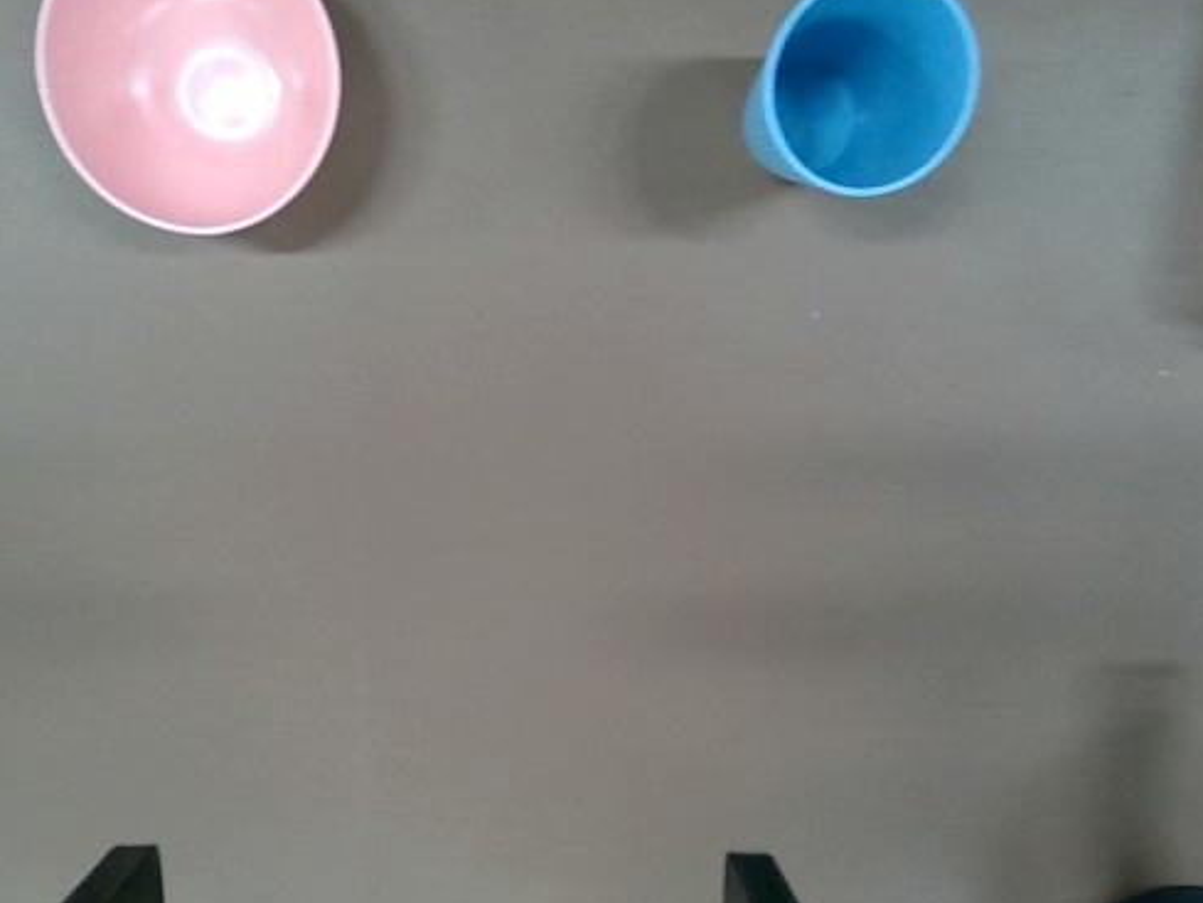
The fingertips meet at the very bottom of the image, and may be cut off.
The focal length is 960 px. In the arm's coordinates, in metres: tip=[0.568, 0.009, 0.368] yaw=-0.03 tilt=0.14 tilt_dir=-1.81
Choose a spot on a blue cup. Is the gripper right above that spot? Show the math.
Blue cup: at (867, 84)
Spot straight below the gripper: (507, 465)
Offset right in the picture ≈ 0.171 m
Offset up in the picture ≈ 0.187 m
Picture right, in the arm's axes = (cos(yaw), sin(yaw)) = (cos(-0.03), sin(-0.03)) = (1.000, -0.030)
Picture up, in the arm's axes = (-sin(yaw), cos(yaw)) = (0.030, 1.000)
Move = offset right × picture right + offset up × picture up = 0.171 × (1.000, -0.030) + 0.187 × (0.030, 1.000) = (0.177, 0.182) m
Target = tip + move = (0.568, 0.009) + (0.177, 0.182) = (0.745, 0.191) m
Length of the move = √(0.177² + 0.182²) = 0.254 m
Lined up (within 0.02 m)? 0.254 ≥ 0.02, so no
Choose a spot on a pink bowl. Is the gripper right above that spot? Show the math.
Pink bowl: at (183, 43)
Spot straight below the gripper: (507, 465)
Offset right in the picture ≈ -0.152 m
Offset up in the picture ≈ 0.212 m
Picture right, in the arm's axes = (cos(yaw), sin(yaw)) = (cos(-0.03), sin(-0.03)) = (1.000, -0.030)
Picture up, in the arm's axes = (-sin(yaw), cos(yaw)) = (0.030, 1.000)
Move = offset right × picture right + offset up × picture up = -0.152 × (1.000, -0.030) + 0.212 × (0.030, 1.000) = (-0.146, 0.217) m
Target = tip + move = (0.568, 0.009) + (-0.146, 0.217) = (0.422, 0.226) m
Length of the move = √((-0.146)² + 0.217²) = 0.262 m
Lined up (within 0.02 m)? 0.262 ≥ 0.02, so no
